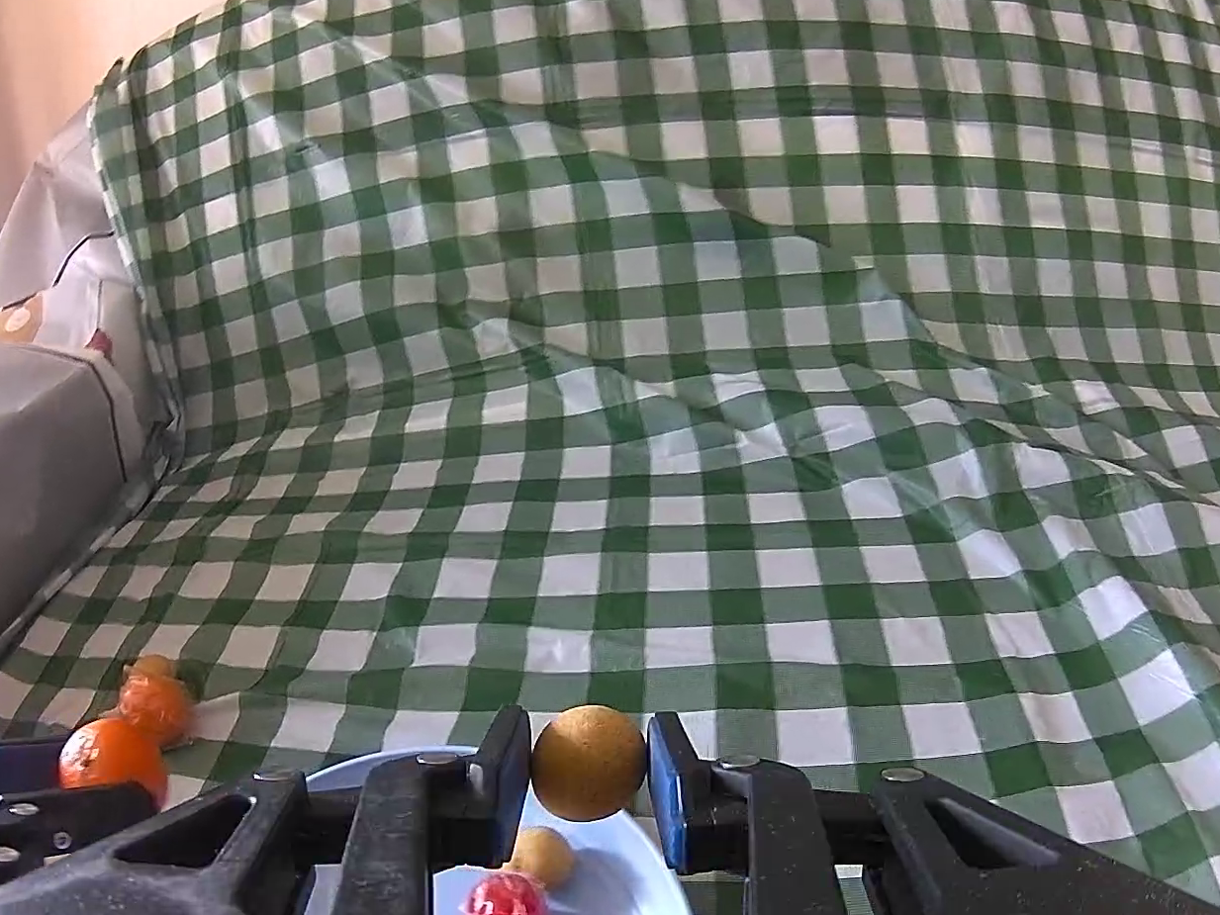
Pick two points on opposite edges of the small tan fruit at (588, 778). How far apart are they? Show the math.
Physical span ~ 2.0 cm
Opposite edges: (588, 705), (588, 820)
Span in the image = 820 - 705 = 115 px
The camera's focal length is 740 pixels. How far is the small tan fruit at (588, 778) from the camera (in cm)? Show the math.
Depth = focal length * physical span / span in the image = 740 * 2.0 / 115 = 12.9 cm
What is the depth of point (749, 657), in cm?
35.5
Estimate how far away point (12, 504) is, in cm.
40.3
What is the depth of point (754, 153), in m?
0.506
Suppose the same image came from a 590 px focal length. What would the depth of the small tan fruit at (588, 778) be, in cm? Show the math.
Depth = focal length * physical span / span in the image = 590 * 2.0 / 115 = 10.3 cm
